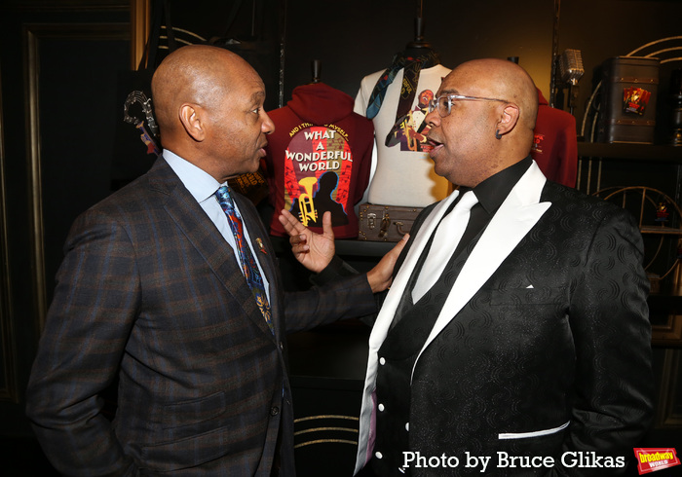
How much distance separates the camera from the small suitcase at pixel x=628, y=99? Approximately 2.67 m.
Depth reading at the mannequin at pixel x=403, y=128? Approximately 2.54 m.
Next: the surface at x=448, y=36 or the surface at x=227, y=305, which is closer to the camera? The surface at x=227, y=305.
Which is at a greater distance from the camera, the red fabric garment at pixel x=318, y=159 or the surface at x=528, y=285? The red fabric garment at pixel x=318, y=159.
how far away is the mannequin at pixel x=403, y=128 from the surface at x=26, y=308 Approximately 2.07 m.
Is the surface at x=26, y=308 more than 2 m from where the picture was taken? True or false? True.
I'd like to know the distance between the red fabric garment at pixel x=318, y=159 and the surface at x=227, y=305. Approximately 1.02 m.
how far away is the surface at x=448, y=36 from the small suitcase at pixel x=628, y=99 Approximately 0.77 m.
